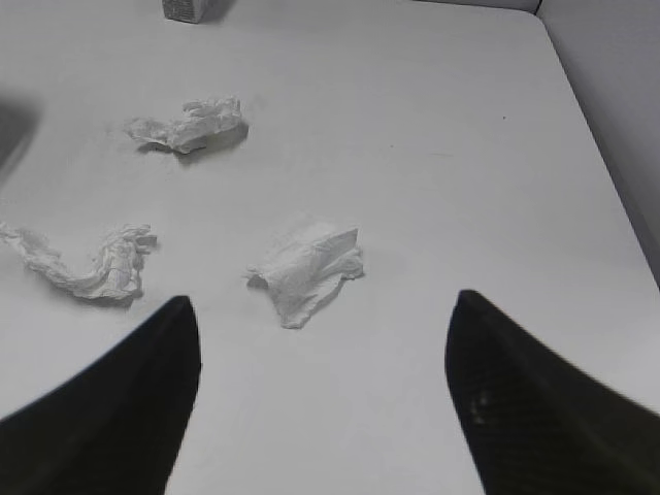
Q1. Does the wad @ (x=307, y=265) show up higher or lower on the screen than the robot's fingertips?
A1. In the image, the wad @ (x=307, y=265) appears higher than the robot's fingertips.

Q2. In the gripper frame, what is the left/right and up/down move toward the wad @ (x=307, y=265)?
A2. You'd move 0.010 metres left and 0.101 metres down.

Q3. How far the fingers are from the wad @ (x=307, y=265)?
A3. Something like 0.241 metres.

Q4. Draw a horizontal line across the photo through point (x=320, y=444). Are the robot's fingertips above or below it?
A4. The robot's fingertips appear above point (x=320, y=444) in the photo.

